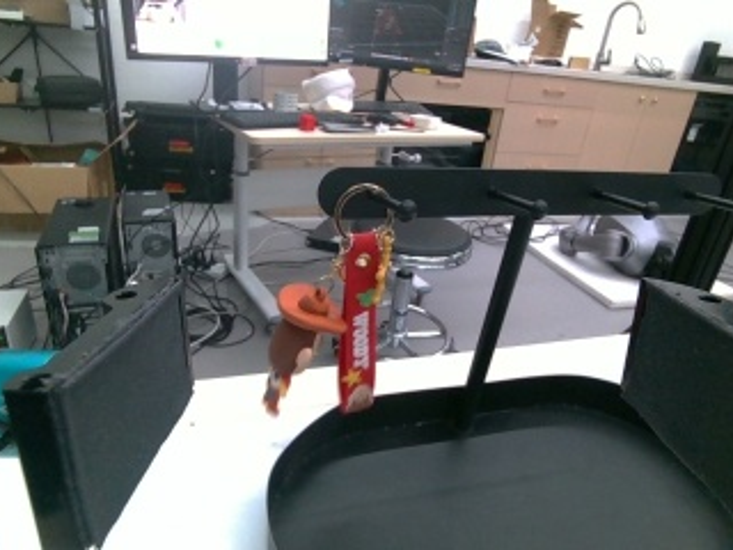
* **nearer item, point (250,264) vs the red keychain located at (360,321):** the red keychain located at (360,321)
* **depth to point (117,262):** 1.43 m
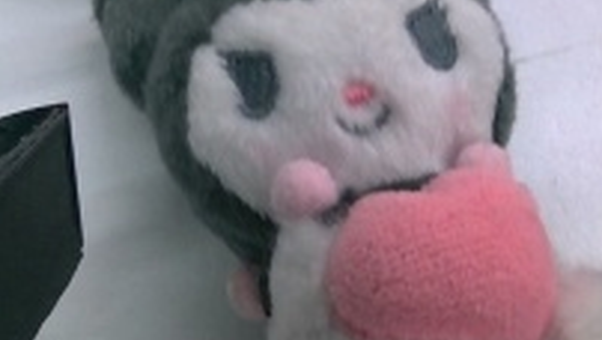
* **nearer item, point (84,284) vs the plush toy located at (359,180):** the plush toy located at (359,180)
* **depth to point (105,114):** 0.15 m
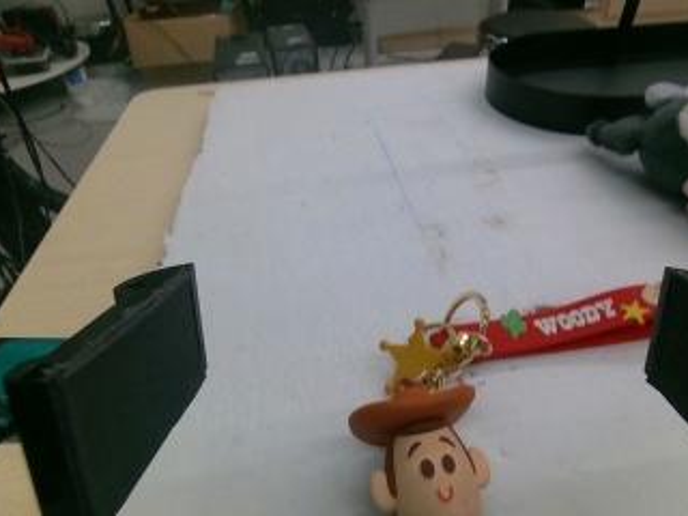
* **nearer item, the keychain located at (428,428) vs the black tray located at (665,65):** the keychain
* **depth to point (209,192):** 0.30 m
